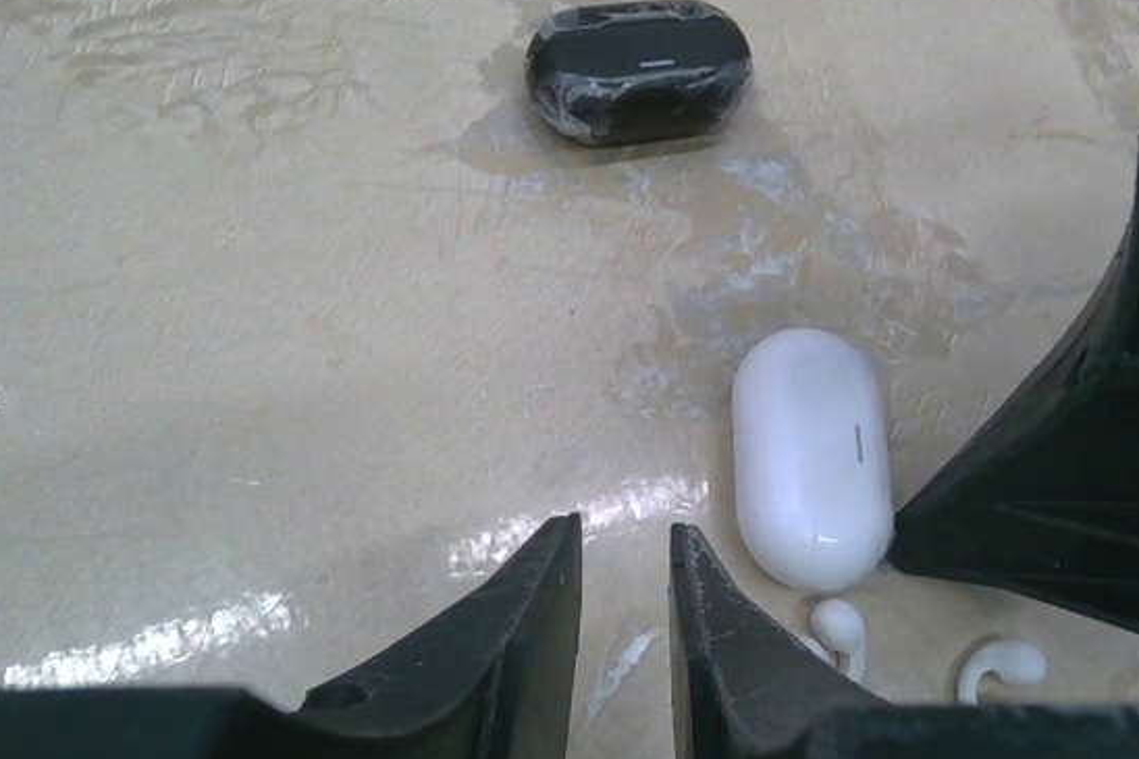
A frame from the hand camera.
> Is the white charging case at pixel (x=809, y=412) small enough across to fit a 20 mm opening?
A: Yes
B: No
B
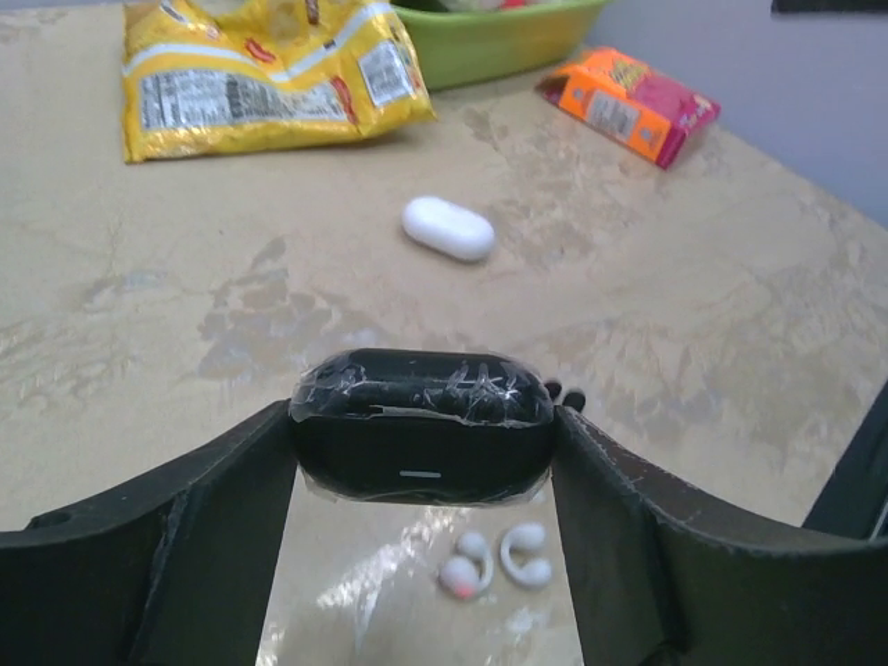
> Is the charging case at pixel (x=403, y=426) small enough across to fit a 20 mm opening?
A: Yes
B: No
B
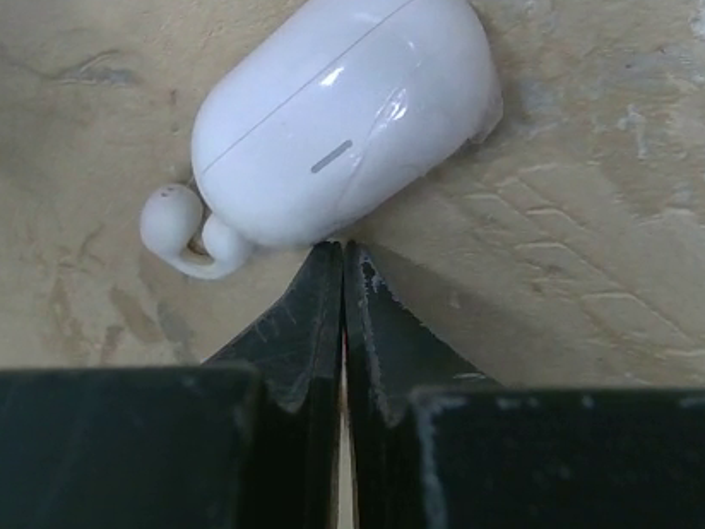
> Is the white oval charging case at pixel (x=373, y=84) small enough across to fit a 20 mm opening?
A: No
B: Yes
A
